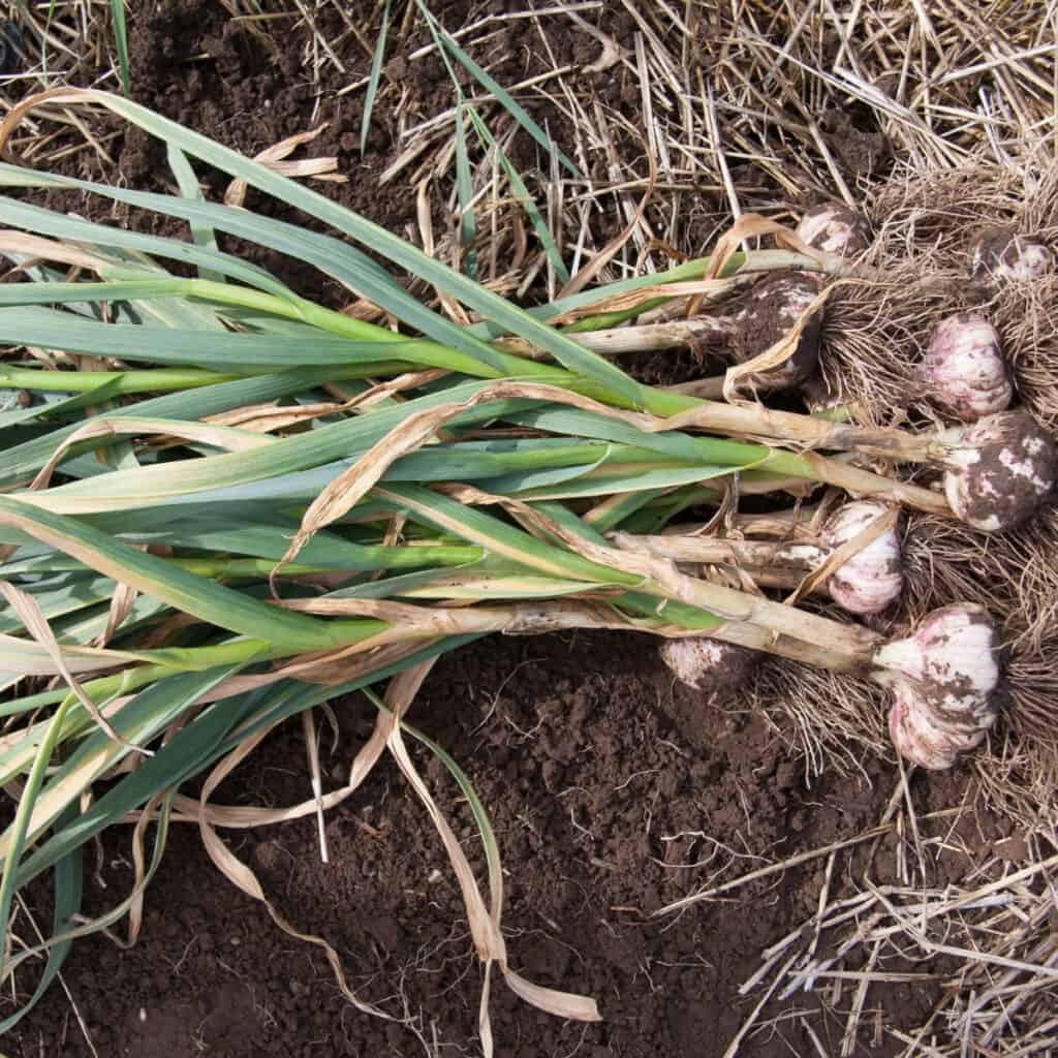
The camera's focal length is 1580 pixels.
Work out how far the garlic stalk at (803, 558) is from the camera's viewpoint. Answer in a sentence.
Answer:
The garlic stalk at (803, 558) sits about 66.6 cm away.
